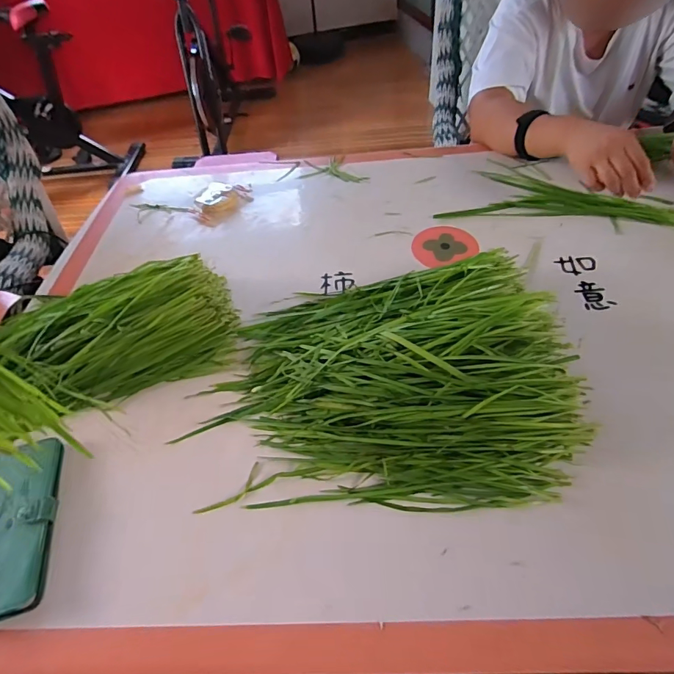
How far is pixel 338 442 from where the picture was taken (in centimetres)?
43.3

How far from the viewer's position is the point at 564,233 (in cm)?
60.9

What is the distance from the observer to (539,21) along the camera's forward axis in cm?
76.4

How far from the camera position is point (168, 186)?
803 millimetres

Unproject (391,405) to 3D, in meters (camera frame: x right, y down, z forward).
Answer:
(0.054, 0.068, 0.422)

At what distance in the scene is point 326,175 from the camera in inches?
30.40

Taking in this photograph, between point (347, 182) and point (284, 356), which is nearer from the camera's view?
point (284, 356)

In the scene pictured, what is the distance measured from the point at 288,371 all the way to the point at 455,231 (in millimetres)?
348

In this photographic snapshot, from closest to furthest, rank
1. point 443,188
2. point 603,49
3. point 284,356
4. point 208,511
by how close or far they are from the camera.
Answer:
point 208,511
point 284,356
point 443,188
point 603,49

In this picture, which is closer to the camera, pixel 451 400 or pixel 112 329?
pixel 451 400

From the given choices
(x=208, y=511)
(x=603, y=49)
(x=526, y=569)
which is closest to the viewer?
(x=526, y=569)

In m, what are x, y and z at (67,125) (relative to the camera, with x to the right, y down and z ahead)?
(-1.309, -1.031, 2.060)

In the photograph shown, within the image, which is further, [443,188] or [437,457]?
[443,188]

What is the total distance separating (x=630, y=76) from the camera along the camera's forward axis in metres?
0.827

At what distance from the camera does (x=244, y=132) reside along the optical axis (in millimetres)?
2576

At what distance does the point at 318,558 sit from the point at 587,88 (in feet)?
3.311

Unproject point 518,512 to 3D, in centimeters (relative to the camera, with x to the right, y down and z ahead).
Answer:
(16.3, 15.7, 37.9)

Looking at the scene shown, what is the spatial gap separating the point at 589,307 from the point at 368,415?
316 millimetres

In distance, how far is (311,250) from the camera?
64.2cm

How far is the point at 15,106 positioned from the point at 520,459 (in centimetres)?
246.3

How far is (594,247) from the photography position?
0.589 metres

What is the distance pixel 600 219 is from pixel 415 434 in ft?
1.489

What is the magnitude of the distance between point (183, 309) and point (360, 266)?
25.2 centimetres
